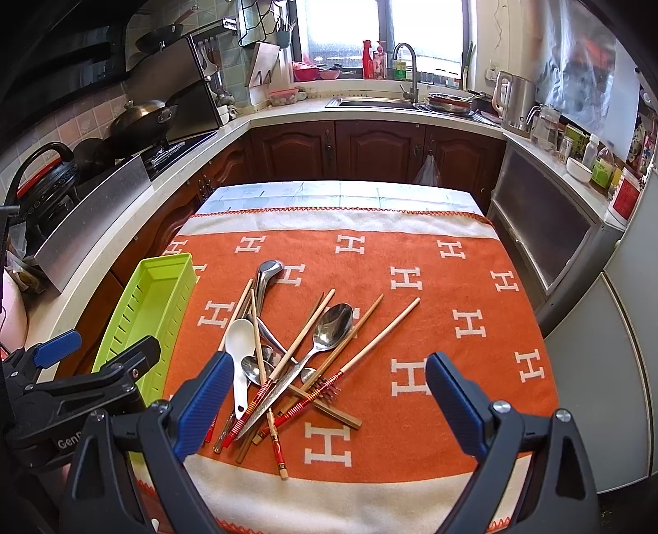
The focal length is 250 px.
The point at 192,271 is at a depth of 35.8 centimeters.
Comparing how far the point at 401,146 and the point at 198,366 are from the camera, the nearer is the point at 198,366.
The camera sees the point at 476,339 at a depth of 27.9 centimeters.
